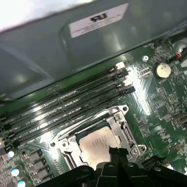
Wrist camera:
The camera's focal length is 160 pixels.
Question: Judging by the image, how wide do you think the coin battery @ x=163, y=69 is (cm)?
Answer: 2.3 cm.

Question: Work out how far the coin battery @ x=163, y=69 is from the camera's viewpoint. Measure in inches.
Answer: 7.8 in.

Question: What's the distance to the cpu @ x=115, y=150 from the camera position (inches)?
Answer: 6.0 in.

